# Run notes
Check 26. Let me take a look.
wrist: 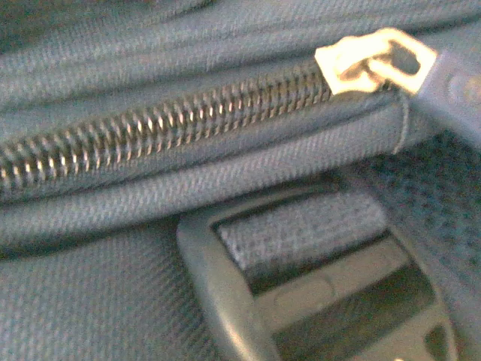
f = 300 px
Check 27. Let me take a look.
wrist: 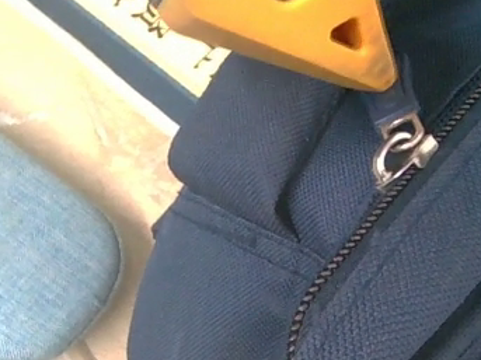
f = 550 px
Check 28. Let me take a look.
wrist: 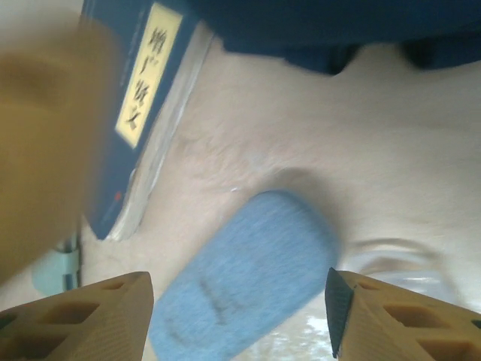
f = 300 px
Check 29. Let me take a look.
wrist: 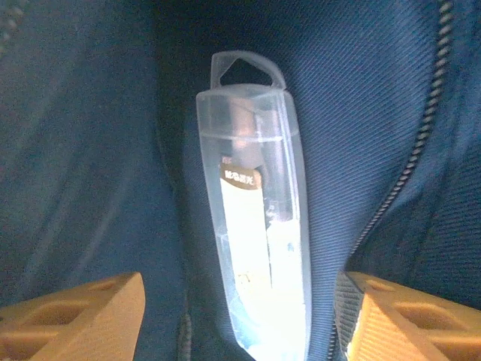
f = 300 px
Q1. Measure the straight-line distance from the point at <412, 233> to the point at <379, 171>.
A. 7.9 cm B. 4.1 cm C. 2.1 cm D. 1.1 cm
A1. C.

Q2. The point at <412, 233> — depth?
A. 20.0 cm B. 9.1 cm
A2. B.

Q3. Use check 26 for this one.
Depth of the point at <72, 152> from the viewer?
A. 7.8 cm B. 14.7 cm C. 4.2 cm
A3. A.

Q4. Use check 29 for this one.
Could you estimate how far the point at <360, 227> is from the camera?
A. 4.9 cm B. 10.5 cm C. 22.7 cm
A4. B.

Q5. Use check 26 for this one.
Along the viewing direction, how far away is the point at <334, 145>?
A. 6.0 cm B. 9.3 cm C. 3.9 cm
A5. B.

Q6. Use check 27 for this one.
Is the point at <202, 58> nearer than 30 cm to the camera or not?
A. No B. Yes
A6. B.

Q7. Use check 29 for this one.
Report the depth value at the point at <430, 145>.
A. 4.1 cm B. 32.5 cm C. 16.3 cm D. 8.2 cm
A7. D.

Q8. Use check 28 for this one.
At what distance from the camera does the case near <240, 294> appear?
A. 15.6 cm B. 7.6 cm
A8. A.

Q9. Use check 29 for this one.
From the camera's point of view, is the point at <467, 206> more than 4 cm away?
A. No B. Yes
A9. B.

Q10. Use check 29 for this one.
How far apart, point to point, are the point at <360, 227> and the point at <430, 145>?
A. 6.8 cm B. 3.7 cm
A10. B.

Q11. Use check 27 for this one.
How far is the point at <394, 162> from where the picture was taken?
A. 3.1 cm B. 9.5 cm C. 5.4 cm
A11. B.

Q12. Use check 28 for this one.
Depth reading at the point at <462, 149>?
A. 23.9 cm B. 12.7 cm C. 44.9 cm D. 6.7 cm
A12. B.

